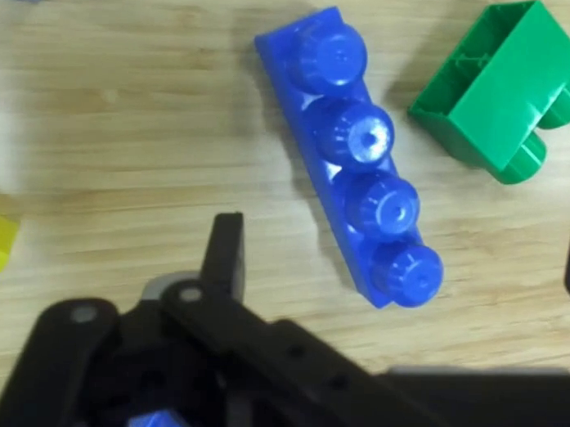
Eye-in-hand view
In this photo, which edge of the long flat blue brick at (359, 169) faces toward the lone green brick at (508, 88): right or left?
=> right
To help a person at the camera spot the long flat blue brick at (359, 169), should I tell them it's right or left of the lone green brick at (508, 88)?
=> left
Does a band rising from the image's bottom edge touch the lone green brick at (508, 88) before it touches the long flat blue brick at (359, 169)?
=> no
